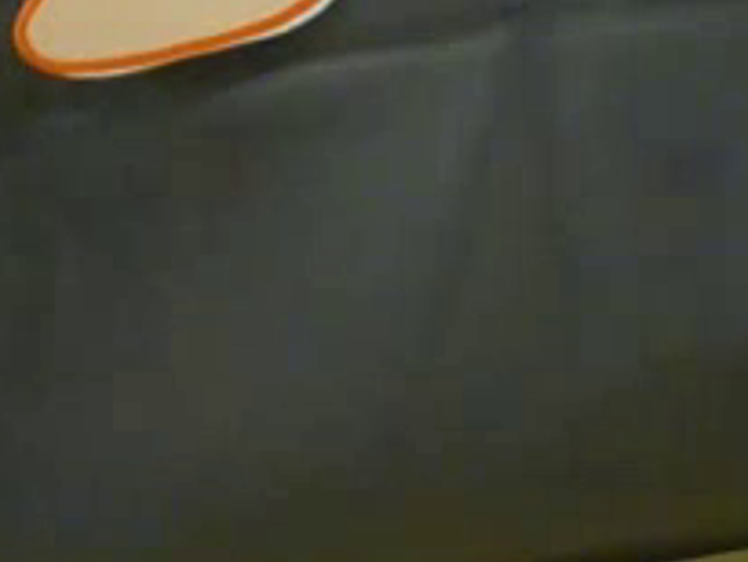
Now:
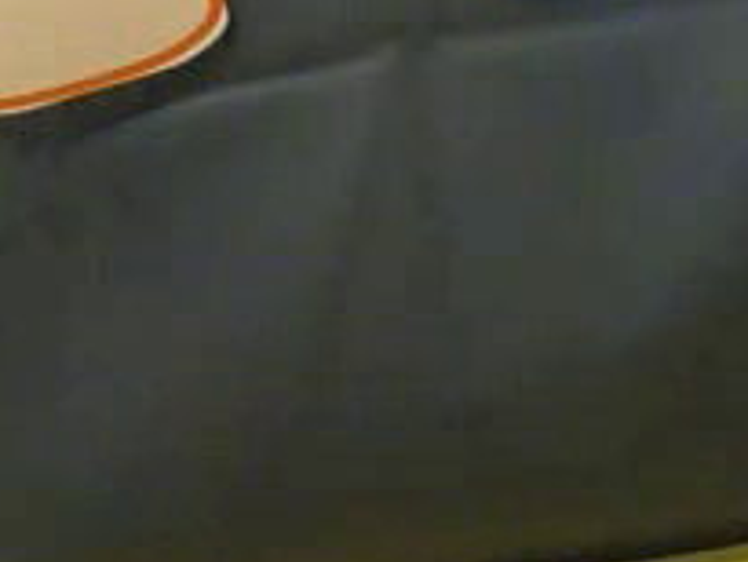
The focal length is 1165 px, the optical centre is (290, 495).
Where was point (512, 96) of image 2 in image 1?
[626, 80]
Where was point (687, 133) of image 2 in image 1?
out of view
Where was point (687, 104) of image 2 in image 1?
out of view
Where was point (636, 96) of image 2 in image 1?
out of view
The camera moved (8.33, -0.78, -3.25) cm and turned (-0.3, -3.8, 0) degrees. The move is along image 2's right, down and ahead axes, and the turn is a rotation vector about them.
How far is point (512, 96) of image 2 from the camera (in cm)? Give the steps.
Match in image 1: (626, 80)
Lens distortion: too large to triangulate
Estimated depth ~ 50.3 cm
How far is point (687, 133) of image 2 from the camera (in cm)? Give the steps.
Match in image 1: out of view, so can't triangulate
Estimated depth ~ 49.7 cm
